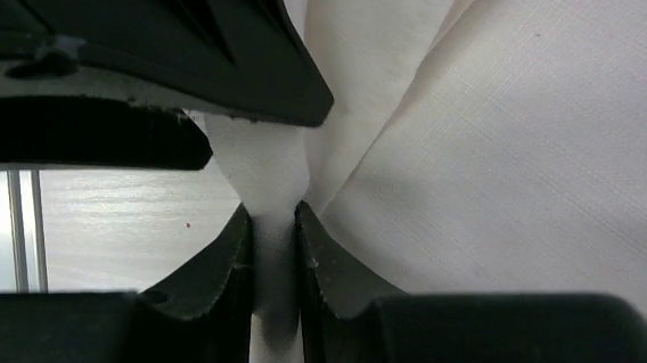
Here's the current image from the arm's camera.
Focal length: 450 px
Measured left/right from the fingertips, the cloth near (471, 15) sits 56 millimeters to the right.
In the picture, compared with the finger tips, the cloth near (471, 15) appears higher.
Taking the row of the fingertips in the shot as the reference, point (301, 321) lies below it.
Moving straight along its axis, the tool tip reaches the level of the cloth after 31 millimeters.
